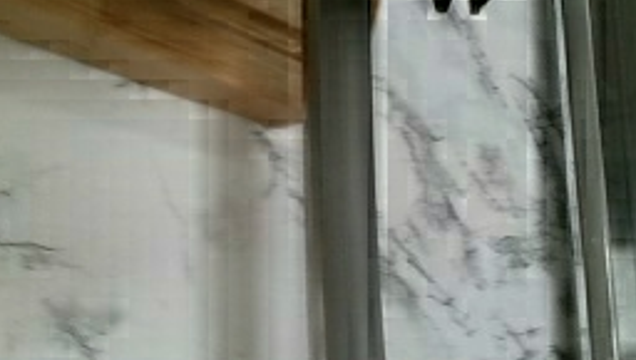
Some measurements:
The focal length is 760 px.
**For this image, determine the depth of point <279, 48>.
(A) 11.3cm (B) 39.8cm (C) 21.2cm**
(C)

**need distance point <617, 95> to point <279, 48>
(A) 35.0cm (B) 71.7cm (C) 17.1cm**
(C)

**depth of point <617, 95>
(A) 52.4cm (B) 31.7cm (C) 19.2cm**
(B)

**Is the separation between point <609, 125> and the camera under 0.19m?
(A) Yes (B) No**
(B)

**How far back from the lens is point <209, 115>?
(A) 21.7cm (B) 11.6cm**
(A)

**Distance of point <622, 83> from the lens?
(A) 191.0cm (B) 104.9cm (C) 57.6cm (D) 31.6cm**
(D)

